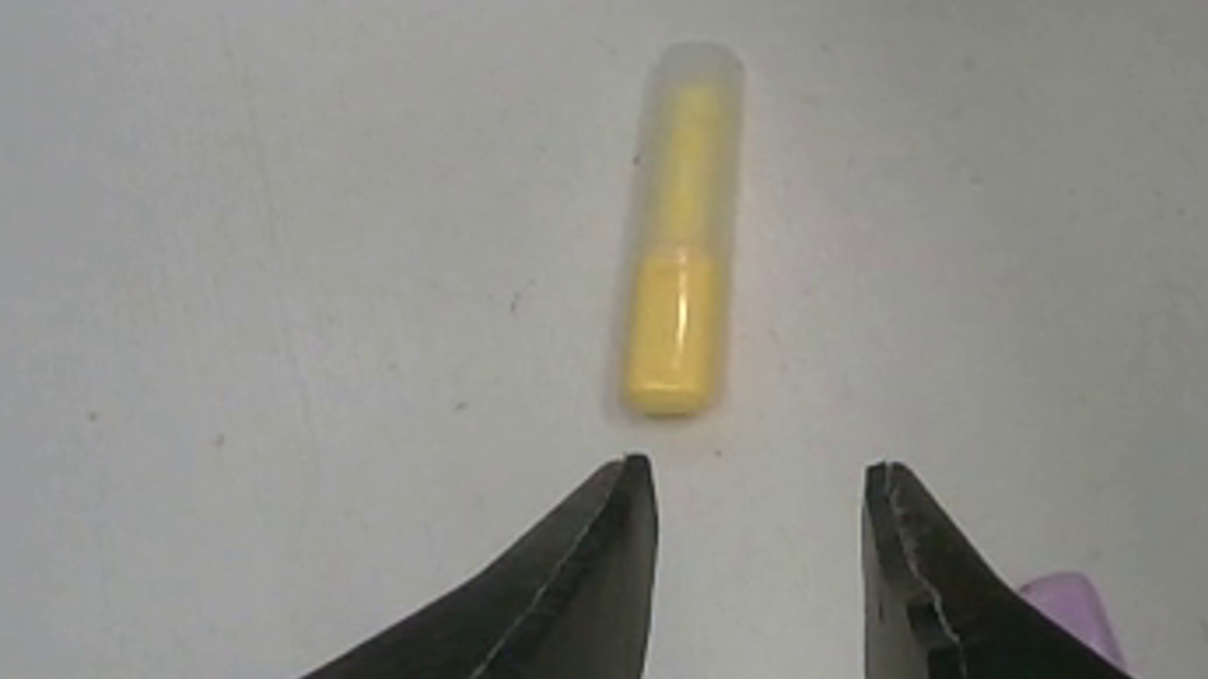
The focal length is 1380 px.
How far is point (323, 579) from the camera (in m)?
0.35
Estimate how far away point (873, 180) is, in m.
0.40
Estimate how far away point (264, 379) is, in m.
0.38
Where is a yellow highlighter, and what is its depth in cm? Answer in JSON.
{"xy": [691, 152], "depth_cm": 38.8}
